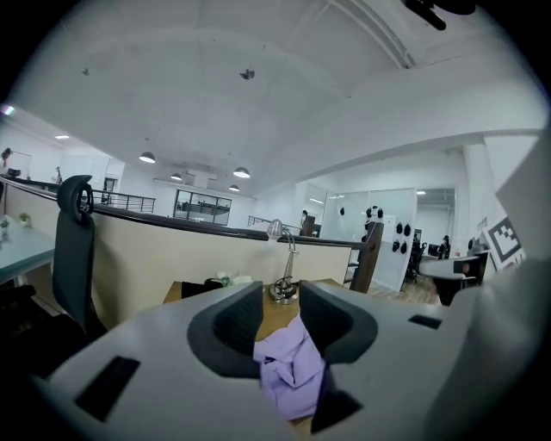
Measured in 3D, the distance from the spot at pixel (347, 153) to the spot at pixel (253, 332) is 2.27 m.
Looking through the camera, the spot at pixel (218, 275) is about 0.51 m away.
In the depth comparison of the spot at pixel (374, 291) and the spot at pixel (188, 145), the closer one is the spot at pixel (374, 291).
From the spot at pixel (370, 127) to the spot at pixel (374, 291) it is 2.95 m.
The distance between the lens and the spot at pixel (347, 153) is 1.75 m.
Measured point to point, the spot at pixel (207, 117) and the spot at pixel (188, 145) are 1.66 m apart.
